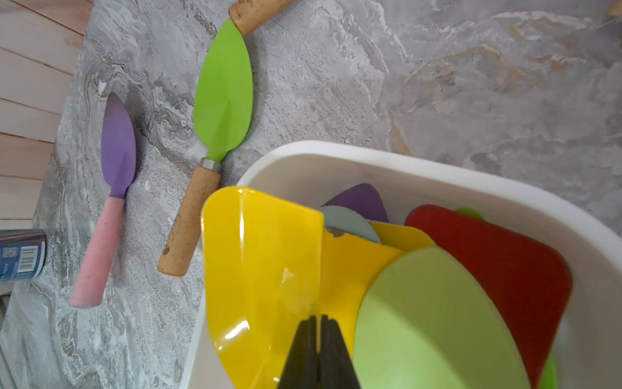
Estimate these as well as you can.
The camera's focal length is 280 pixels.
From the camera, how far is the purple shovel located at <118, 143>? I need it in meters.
0.310 meters
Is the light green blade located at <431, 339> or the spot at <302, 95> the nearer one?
the light green blade located at <431, 339>
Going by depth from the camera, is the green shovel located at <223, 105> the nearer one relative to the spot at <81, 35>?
yes
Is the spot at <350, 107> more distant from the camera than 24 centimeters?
no
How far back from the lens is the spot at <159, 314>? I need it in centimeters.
26.9 centimeters
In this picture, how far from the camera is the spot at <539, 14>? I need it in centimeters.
13.3 centimeters
